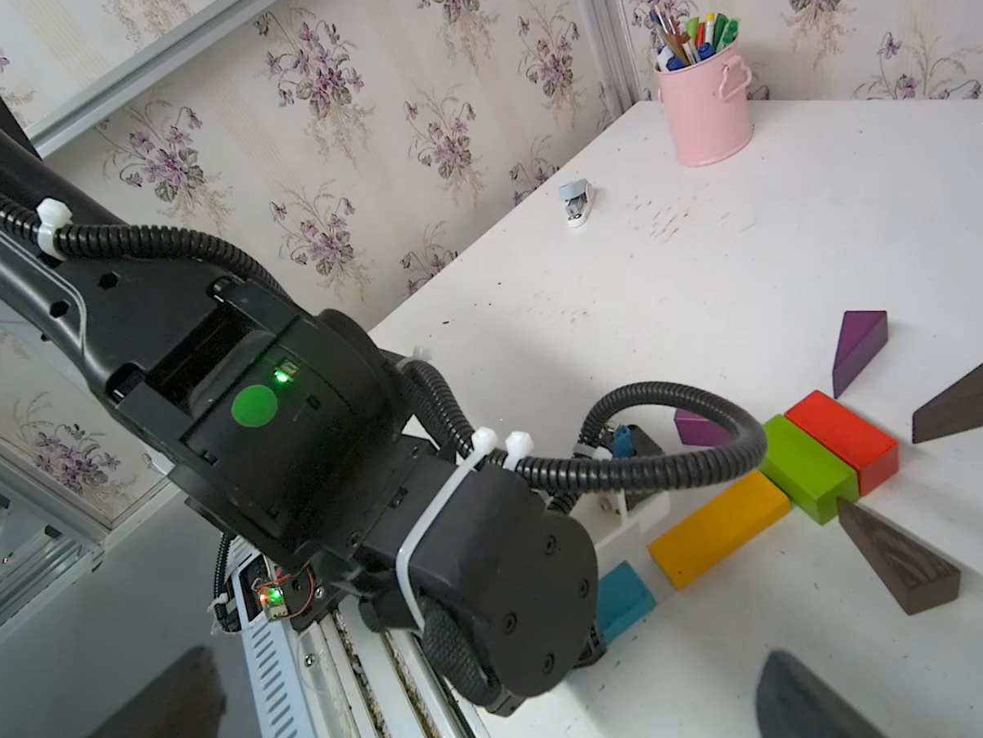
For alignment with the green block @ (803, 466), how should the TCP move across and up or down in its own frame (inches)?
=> right 8.1 inches / down 4.6 inches
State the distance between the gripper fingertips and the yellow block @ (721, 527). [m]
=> approximately 0.314 meters
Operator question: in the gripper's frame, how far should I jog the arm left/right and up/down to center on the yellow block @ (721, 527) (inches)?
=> right 6.3 inches / down 6.3 inches
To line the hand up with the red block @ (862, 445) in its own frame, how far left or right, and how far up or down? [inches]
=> right 9.3 inches / down 4.0 inches
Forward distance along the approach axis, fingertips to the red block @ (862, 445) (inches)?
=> approximately 8.7 inches
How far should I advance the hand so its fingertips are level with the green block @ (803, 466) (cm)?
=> approximately 22.3 centimeters
